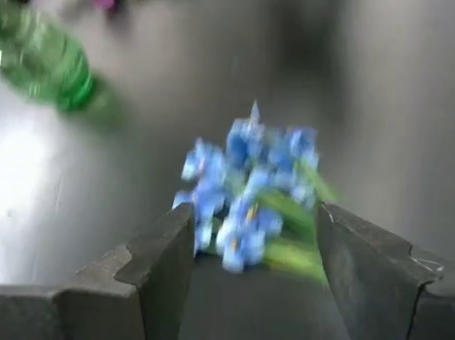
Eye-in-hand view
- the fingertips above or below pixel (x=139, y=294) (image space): above
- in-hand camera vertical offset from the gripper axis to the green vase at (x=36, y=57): up by 40 mm
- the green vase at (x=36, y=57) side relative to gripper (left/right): left
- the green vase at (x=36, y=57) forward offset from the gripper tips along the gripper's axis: 198 mm
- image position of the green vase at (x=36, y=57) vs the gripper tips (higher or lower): higher
